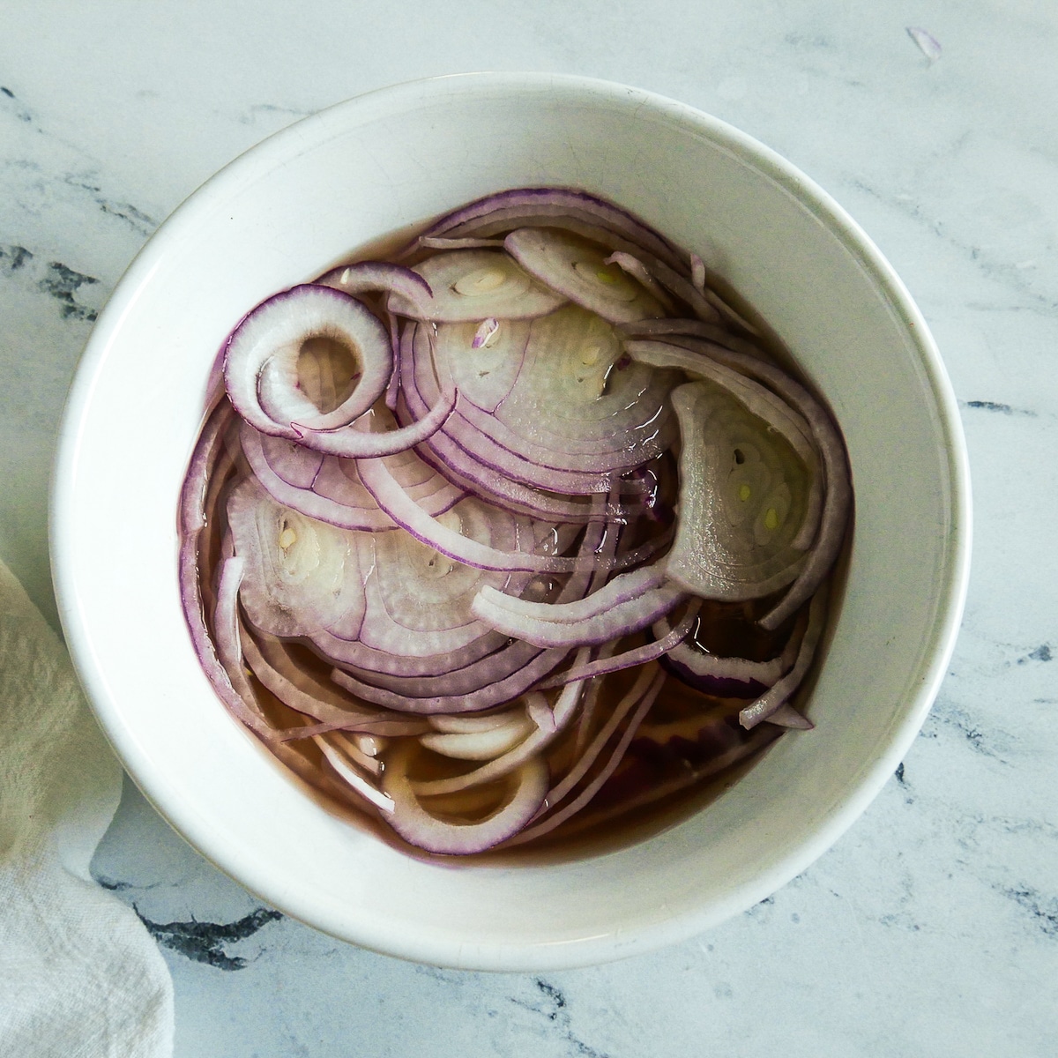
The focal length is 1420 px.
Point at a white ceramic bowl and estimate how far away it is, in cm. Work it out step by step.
Pixel: (388, 195)
Edge pixels: (58, 493), (966, 518)
Span in pixels = sqrt((966 - 58)^2 + (518 - 493)^2) = 908 px
Actual span: about 18.0 cm
Distance = focal length * actual span / span in pixels = 1420 * 18.0 / 908 = 28.1 cm
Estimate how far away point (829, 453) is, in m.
0.31
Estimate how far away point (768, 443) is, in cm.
32.1
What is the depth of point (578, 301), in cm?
32.2
